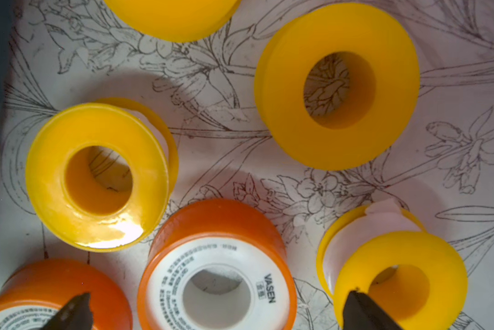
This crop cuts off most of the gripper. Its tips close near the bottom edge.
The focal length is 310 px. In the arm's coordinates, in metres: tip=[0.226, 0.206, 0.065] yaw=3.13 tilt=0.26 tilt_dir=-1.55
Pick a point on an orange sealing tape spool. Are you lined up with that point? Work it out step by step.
Orange sealing tape spool: at (218, 286)
Spot straight below the gripper: (221, 256)
Error right in the image ≈ -0.001 m
Error up in the image ≈ -0.027 m
Image right, in the arm's axes = (cos(yaw), sin(yaw)) = (cos(3.13), sin(3.13)) = (-1.000, 0.012)
Image up, in the arm's axes = (-sin(yaw), cos(yaw)) = (-0.012, -1.000)
Move = error right · image right + error up · image up = -0.001 · (-1.000, 0.012) + (-0.027) · (-0.012, -1.000) = (0.001, 0.027) m
New position = tip + move = (0.226, 0.206) + (0.001, 0.027) = (0.227, 0.233) m
Distance to move = √(0.001² + 0.027²) = 0.027 m
Lined up (within 0.02 m)? 0.027 ≥ 0.02, so no
